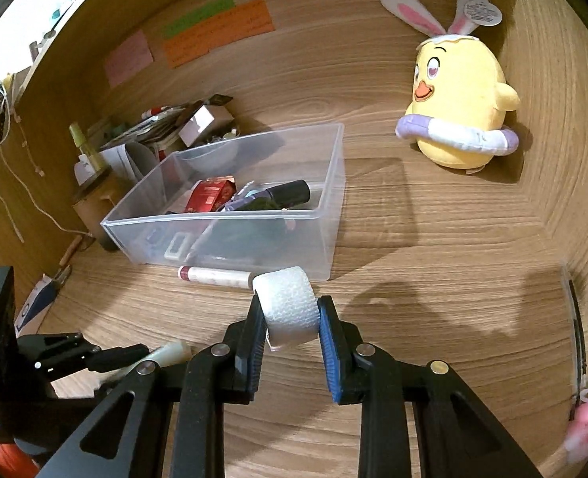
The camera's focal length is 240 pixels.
(1) From the camera, how far is the desk at pixel <433, 297> in centimetres?
Solution: Around 15.7 centimetres.
(2) From where the camera is, is the surface at <124, 246> the more distant one compared to the surface at <398, 156>?
Solution: No.
(3) If I'm looking through this camera, how far away is the surface at <177, 372> in centimetres?
Solution: 6.8 centimetres from the camera.
(4) How far away from the viewer does the surface at <114, 237> sit in centimetres?
Solution: The surface at <114, 237> sits about 23.3 centimetres away.
(5) Need to know the nearer one: the surface at <261, 235> or the red cap at pixel <184, 273>.
Solution: the surface at <261, 235>
(6) Is the separation between the surface at <207, 45> and the camera under 10 centimetres?
Solution: No.
(7) Need depth of the surface at <311, 263> from the camera. In centimetres, please.
Solution: It's 18.1 centimetres away.
